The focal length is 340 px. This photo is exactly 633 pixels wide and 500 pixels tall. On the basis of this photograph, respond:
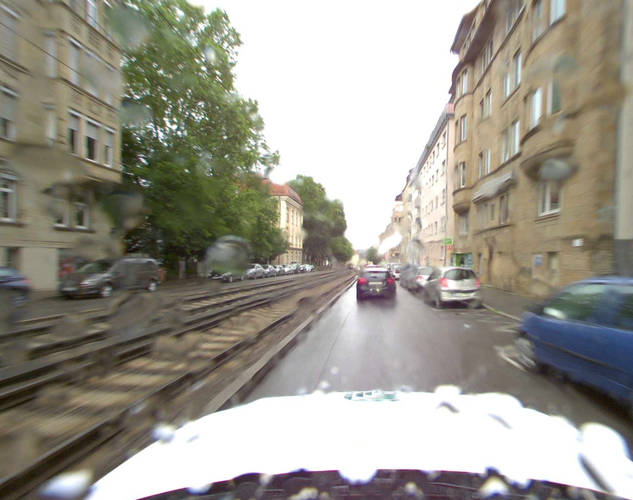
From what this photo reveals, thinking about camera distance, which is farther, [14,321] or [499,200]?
[499,200]

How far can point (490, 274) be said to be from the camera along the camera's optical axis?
1837cm

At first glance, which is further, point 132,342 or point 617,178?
point 617,178

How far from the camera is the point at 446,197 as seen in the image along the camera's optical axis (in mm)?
30368

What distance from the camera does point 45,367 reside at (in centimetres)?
517

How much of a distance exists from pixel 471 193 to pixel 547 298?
794 inches

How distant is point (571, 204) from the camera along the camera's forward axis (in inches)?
410

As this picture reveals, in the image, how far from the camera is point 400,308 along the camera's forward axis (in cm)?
1135

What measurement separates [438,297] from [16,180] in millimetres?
19552

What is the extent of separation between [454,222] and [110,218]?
24.2 m

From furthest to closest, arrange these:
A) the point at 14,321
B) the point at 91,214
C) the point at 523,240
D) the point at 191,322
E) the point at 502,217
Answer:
the point at 91,214, the point at 502,217, the point at 523,240, the point at 14,321, the point at 191,322

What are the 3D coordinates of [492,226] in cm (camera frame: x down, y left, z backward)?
(-124, -963, -1725)

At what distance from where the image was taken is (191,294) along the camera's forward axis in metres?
15.1

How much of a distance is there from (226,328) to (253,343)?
2.08m

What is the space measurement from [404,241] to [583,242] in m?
64.0

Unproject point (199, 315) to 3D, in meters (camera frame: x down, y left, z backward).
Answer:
(1.76, 3.03, -9.58)

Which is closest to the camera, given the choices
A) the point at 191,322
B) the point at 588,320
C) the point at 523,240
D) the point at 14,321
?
the point at 588,320

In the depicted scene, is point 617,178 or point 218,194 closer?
point 617,178

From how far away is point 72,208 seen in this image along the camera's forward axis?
814 inches

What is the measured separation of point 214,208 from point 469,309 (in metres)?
22.4

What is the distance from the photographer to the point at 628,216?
892cm

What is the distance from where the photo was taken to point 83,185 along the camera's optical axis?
21.2 meters

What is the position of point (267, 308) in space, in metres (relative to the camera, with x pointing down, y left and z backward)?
(2.03, 1.62, -12.17)
